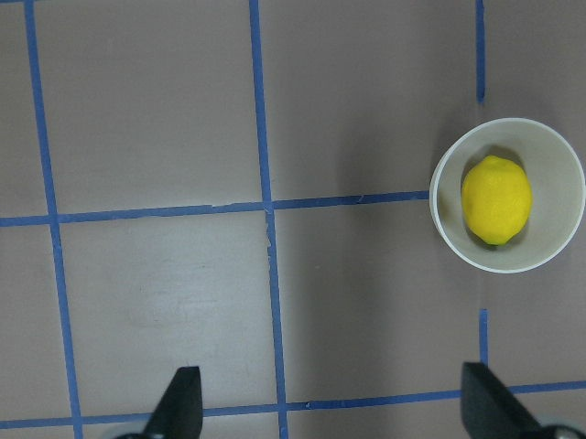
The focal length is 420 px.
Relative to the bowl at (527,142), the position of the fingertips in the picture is lower.
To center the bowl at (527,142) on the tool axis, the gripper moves 23 cm right and 11 cm up.
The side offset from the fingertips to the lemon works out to 19 cm right.
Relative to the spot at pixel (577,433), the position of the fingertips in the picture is higher.
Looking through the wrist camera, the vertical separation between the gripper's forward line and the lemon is 5 cm up.
